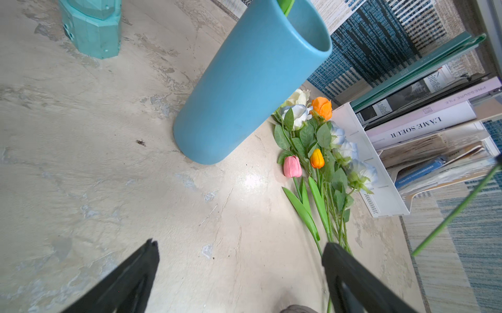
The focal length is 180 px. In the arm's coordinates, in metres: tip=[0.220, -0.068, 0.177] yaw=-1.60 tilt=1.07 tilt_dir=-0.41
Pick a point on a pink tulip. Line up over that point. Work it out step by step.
Pink tulip: pixel (291, 161)
Where the gripper would land: (168, 250)
Gap right in the image ≈ 0.201 m
Gap up in the image ≈ 0.148 m
Image right, in the arm's axes = (cos(yaw), sin(yaw)) = (cos(-1.60), sin(-1.60)) = (-0.029, -1.000)
Image up, in the arm's axes = (-sin(yaw), cos(yaw)) = (1.000, -0.029)
Move = gap right × image right + gap up × image up = 0.201 × (-0.029, -1.000) + 0.148 × (1.000, -0.029) = (0.142, -0.205) m
New position = tip + move = (0.220, -0.068) + (0.142, -0.205) = (0.362, -0.273) m
Distance to move = √(0.142² + (-0.205)²) = 0.249 m
Lined up already (within 0.02 m)? 0.249 ≥ 0.02, so no
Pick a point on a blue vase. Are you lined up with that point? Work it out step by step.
Blue vase: pixel (274, 48)
Where the gripper would land: (168, 250)
Gap right in the image ≈ 0.002 m
Gap up in the image ≈ 0.120 m
Image right, in the arm's axes = (cos(yaw), sin(yaw)) = (cos(-1.60), sin(-1.60)) = (-0.029, -1.000)
Image up, in the arm's axes = (-sin(yaw), cos(yaw)) = (1.000, -0.029)
Move = gap right × image right + gap up × image up = 0.002 × (-0.029, -1.000) + 0.120 × (1.000, -0.029) = (0.120, -0.005) m
New position = tip + move = (0.220, -0.068) + (0.120, -0.005) = (0.340, -0.073) m
Distance to move = √(0.120² + (-0.005)²) = 0.120 m
Lined up (within 0.02 m)? 0.120 ≥ 0.02, so no
